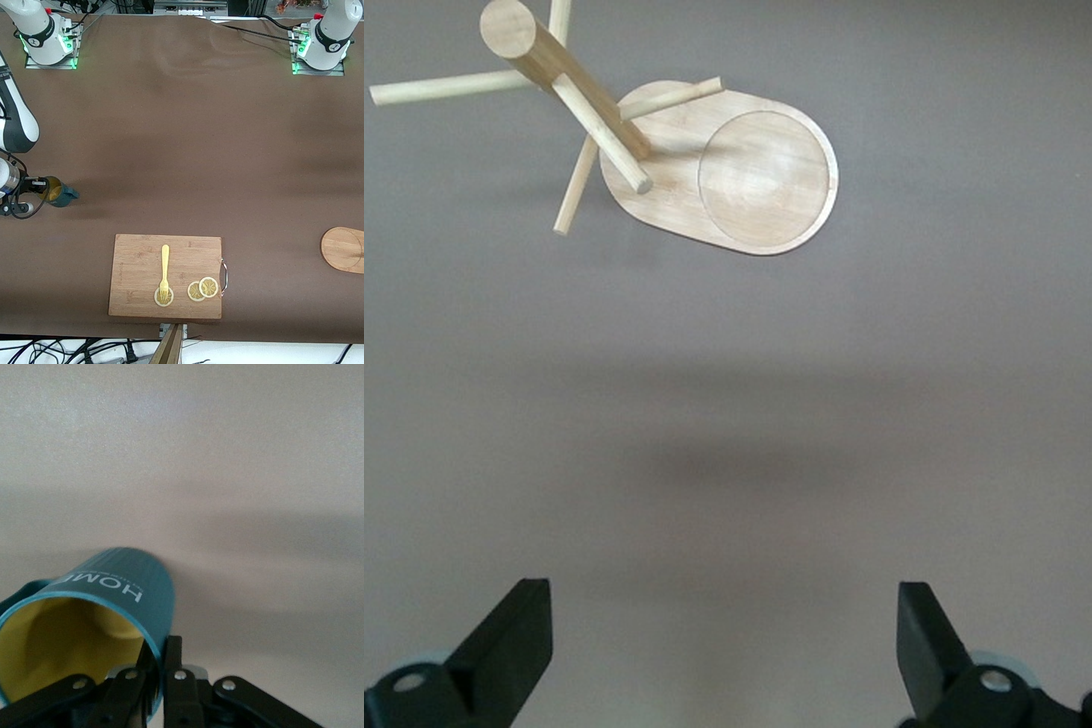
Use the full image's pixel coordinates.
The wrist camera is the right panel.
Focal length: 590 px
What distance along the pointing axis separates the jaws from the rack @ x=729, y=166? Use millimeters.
About 384 millimeters.
